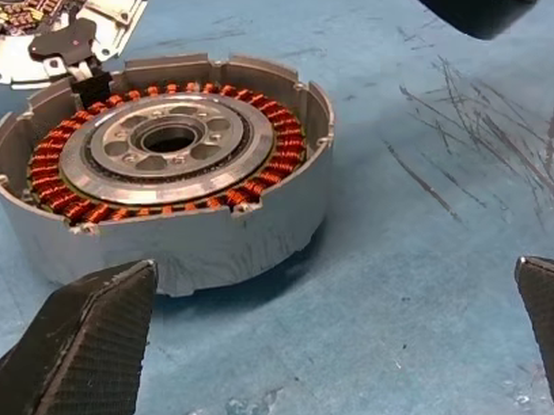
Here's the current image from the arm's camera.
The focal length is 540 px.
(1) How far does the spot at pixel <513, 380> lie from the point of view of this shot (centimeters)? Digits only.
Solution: 12.8
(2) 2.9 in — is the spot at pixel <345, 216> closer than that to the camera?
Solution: No.
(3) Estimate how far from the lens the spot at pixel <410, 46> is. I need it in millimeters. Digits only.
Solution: 284
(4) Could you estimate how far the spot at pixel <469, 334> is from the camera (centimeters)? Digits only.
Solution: 13.9
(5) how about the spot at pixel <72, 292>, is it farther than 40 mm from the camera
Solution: Yes.
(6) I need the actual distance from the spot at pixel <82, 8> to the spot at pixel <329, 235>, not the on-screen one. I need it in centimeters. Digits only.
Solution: 11.7
